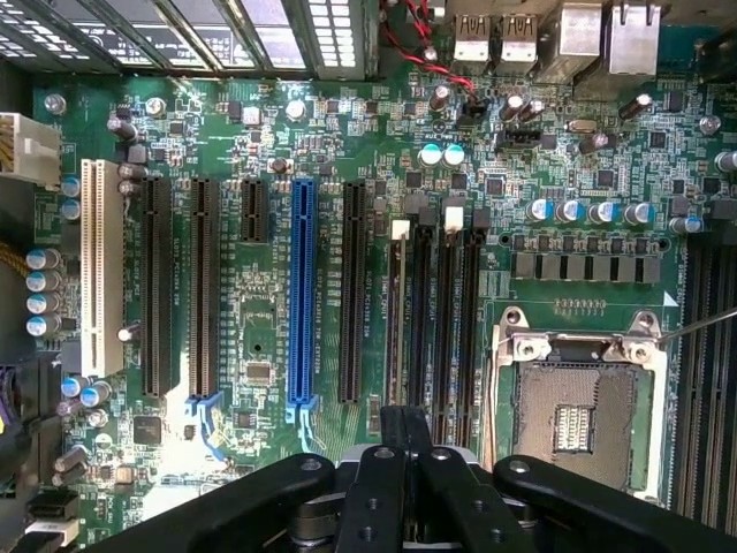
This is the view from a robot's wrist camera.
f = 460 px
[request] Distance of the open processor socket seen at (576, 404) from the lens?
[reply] 19.0 centimeters.
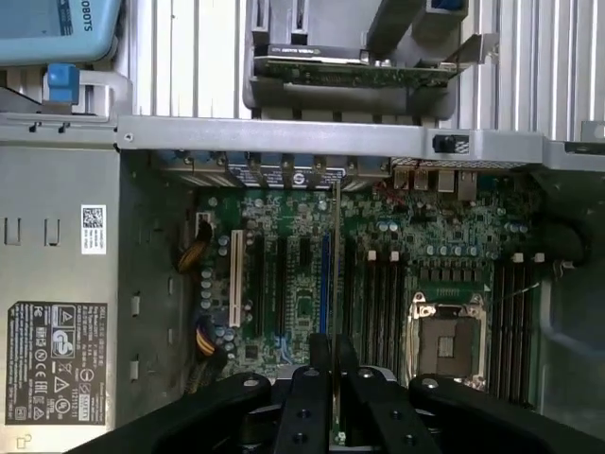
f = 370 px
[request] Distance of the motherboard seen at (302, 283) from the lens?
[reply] 34.5 centimeters.
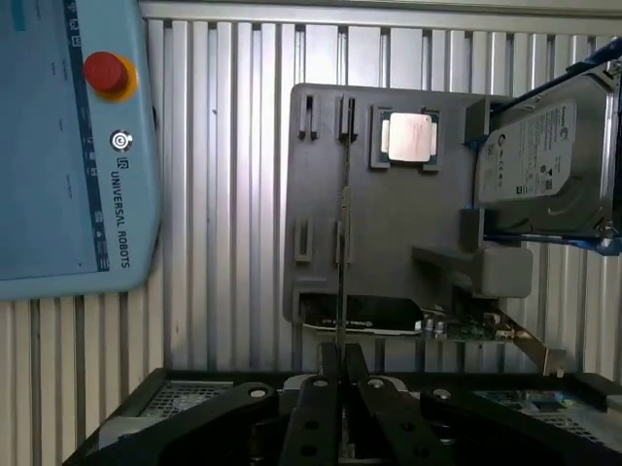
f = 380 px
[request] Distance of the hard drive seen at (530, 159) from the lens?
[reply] 27.2 centimeters.
